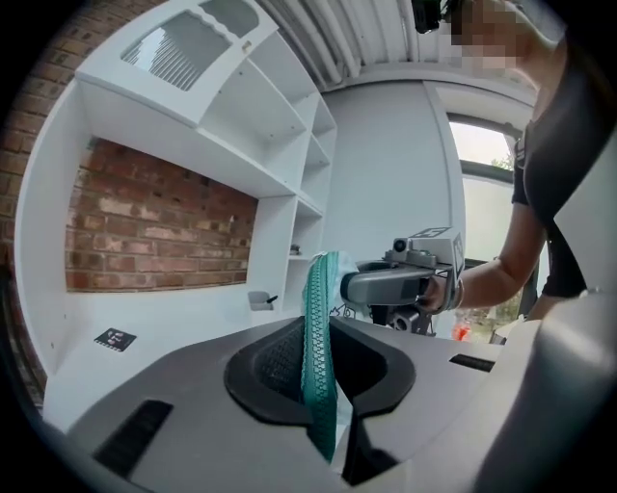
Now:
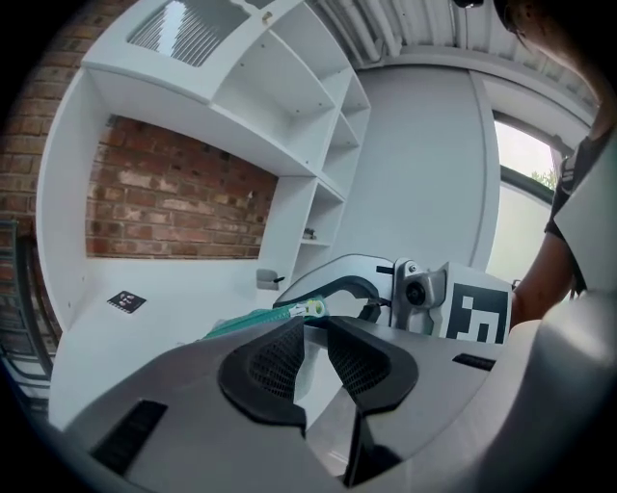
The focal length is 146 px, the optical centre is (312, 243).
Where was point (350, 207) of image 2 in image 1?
[328, 221]
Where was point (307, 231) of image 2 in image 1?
[293, 248]
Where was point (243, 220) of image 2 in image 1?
[226, 244]
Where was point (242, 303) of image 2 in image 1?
[238, 329]
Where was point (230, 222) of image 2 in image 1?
[214, 248]
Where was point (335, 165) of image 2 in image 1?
[311, 183]
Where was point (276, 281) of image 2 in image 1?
[269, 301]
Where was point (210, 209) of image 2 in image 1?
[193, 236]
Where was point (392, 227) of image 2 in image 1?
[371, 233]
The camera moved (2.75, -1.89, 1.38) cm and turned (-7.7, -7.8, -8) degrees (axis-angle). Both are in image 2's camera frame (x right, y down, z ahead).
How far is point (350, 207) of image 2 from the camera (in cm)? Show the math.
Match in image 1: (328, 221)
Lens distortion: small
Corrected for the turn = (328, 221) rotated by (7.7, 7.8, 8) degrees = (354, 204)
Parallax in x = 354 - 350 = 4 px, too small to triangulate
Depth by eye ≈ 79.2 cm
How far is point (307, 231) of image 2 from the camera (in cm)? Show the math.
Match in image 1: (293, 248)
Lens distortion: small
Corrected for the turn = (293, 248) rotated by (7.7, 7.8, 8) degrees = (314, 227)
Parallax in x = 314 - 307 = 7 px, too small to triangulate
Depth by eye ≈ 63.0 cm
